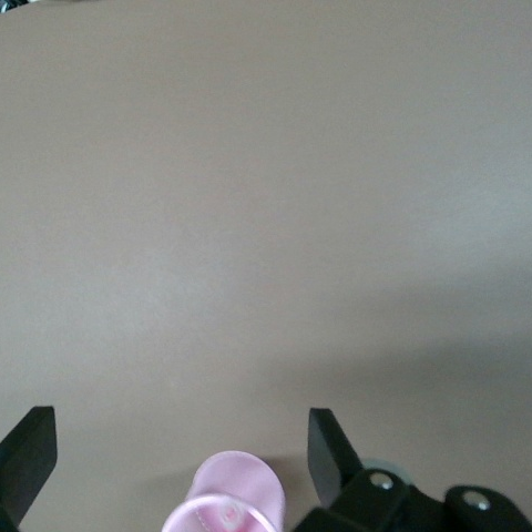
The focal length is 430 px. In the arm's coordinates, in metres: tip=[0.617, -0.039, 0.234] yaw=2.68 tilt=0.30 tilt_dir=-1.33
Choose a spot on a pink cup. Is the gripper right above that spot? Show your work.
Pink cup: pixel (225, 504)
Going straight down, the gripper lands at: (249, 372)
Error right in the picture ≈ -0.010 m
Error up in the picture ≈ -0.082 m
Picture right, in the arm's axes = (cos(yaw), sin(yaw)) = (cos(2.68), sin(2.68)) = (-0.895, 0.445)
Picture up, in the arm's axes = (-sin(yaw), cos(yaw)) = (-0.445, -0.895)
Move = error right · picture right + error up · picture up = -0.010 · (-0.895, 0.445) + (-0.082) · (-0.445, -0.895) = (0.045, 0.069) m
New position = tip + move = (0.617, -0.039) + (0.045, 0.069) = (0.662, 0.030) m
Distance to move = √(0.045² + 0.069²) = 0.082 m
Lined up (within 0.02 m)? 0.082 ≥ 0.02, so no
